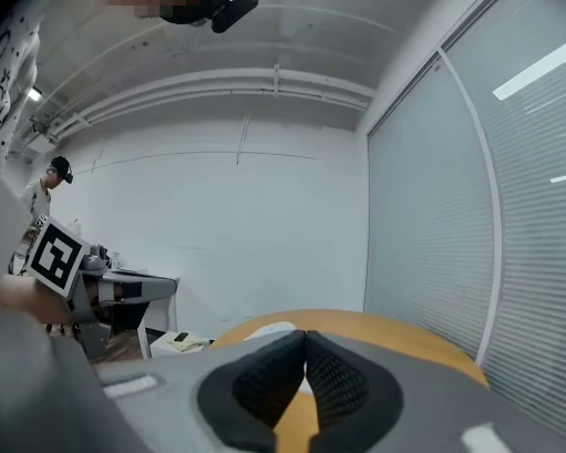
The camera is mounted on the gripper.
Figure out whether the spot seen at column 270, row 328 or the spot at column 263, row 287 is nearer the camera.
It looks like the spot seen at column 270, row 328 is nearer.
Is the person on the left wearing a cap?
Yes, the person is wearing a dark cap.
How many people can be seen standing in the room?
One person is visible, standing on the left side.
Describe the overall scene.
This is a wide-angle view of an indoor room with white walls, pipes along the upper wall and large frosted or striped glass panels on the right. A black gripper reaches over a round-edged, wood-coloured table, and a square black-and-white marker is visible on the left. In the background on the left, a person in a cap stands near a desk with items on it.
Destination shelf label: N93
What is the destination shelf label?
The destination shelf label is N93.
